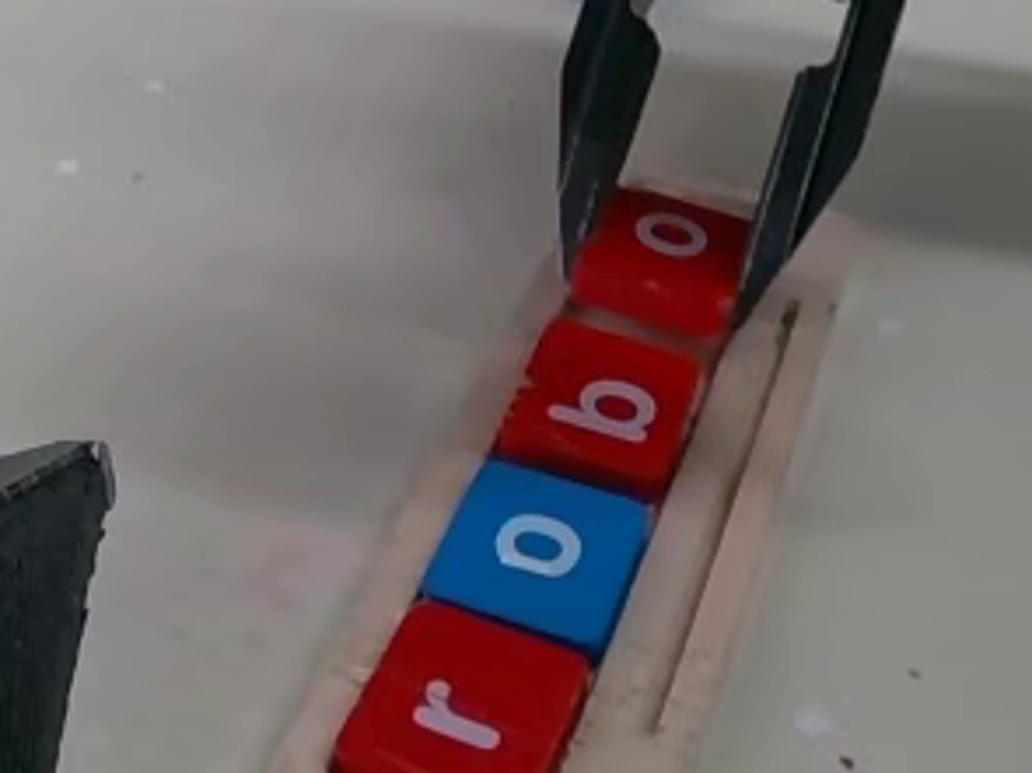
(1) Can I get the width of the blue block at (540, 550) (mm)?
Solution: ~31 millimetres
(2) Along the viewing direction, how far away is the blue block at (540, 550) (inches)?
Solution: ~9.0 inches
